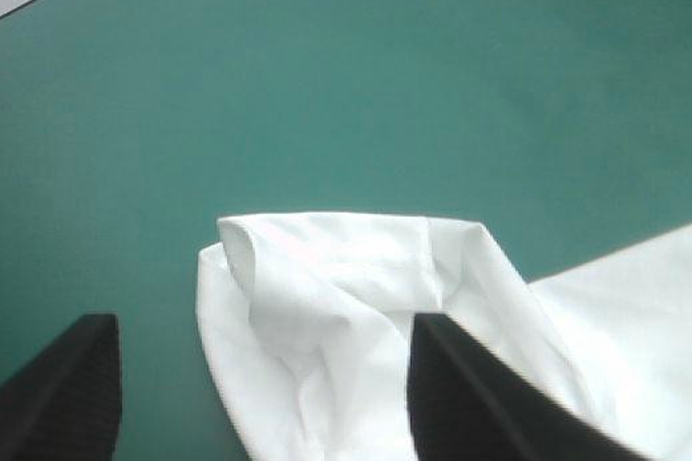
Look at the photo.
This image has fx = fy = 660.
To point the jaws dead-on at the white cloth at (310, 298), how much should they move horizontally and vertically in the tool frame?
2.0cm to the right; 7.0cm down

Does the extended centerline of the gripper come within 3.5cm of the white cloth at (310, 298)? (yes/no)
No

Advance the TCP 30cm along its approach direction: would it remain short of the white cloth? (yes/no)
No

